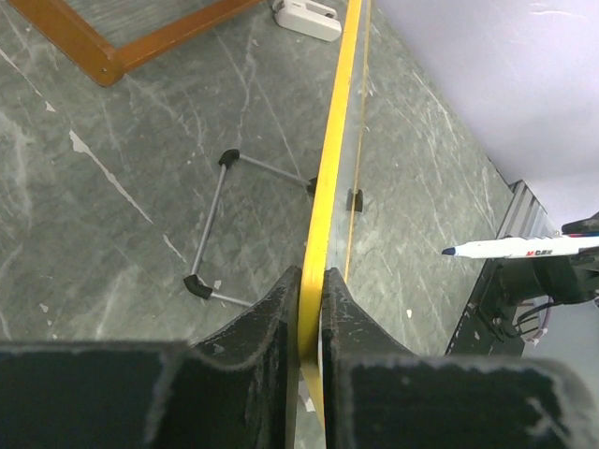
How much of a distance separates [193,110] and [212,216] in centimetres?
11.6

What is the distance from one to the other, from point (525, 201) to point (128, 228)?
73.1cm

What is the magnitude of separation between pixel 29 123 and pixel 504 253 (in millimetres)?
354

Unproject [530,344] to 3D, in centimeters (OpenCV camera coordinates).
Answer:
(35.9, 18.7, 59.8)

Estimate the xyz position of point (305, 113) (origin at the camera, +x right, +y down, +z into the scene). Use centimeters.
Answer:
(0.9, -13.9, 51.0)

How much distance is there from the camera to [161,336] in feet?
1.065

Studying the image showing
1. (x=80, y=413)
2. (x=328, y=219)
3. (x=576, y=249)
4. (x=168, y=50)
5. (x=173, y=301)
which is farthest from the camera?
(x=168, y=50)

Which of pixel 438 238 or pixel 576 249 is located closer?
pixel 576 249

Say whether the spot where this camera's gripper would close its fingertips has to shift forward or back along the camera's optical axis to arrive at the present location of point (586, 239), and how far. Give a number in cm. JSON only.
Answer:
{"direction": "forward", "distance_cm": 4.0}

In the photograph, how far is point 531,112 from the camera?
0.717 metres

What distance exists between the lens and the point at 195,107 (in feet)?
1.384

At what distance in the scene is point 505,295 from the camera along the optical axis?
0.590 meters

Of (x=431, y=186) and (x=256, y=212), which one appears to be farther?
(x=431, y=186)

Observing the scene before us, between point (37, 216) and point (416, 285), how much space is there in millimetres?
403

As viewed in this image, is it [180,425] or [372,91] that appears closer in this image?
[180,425]

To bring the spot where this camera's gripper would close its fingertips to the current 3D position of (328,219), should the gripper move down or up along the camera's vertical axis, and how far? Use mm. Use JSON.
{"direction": "up", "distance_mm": 20}

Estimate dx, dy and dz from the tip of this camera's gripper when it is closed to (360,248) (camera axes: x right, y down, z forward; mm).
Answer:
(68, 10, 328)

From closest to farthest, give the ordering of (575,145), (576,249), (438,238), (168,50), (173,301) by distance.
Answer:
(576,249)
(173,301)
(168,50)
(438,238)
(575,145)

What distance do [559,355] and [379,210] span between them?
1.377 feet

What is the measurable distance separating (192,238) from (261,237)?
0.070 metres

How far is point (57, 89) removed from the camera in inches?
13.87

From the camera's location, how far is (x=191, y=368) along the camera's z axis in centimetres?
4.0

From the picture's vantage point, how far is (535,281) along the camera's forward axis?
21.76 inches

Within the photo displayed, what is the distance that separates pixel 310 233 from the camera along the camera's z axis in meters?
0.129

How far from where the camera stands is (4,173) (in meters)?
0.309

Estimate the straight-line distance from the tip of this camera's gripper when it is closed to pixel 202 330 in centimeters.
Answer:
22.3

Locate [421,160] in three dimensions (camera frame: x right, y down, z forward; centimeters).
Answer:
(19.1, -10.0, 61.8)
